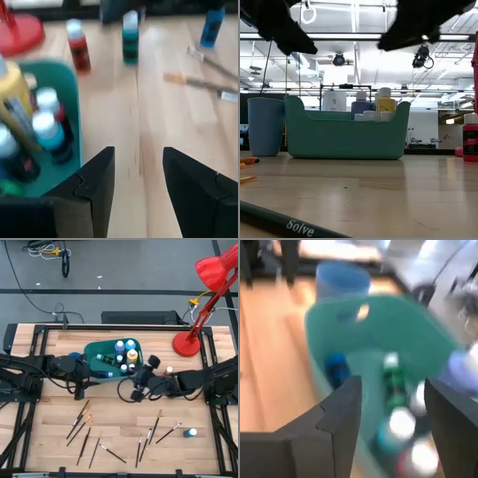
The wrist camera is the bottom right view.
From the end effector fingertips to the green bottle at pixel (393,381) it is 0.243 m.
